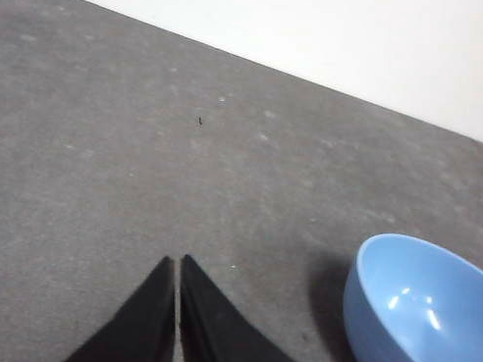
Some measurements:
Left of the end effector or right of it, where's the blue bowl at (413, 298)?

In the photo, the blue bowl is found to the right of the gripper.

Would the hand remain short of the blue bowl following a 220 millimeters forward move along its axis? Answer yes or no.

No

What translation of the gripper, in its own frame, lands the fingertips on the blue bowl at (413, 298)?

The TCP reaches the blue bowl at (413, 298) after a tool-frame translation of 166 millimeters right, 131 millimeters down and 159 millimeters forward.

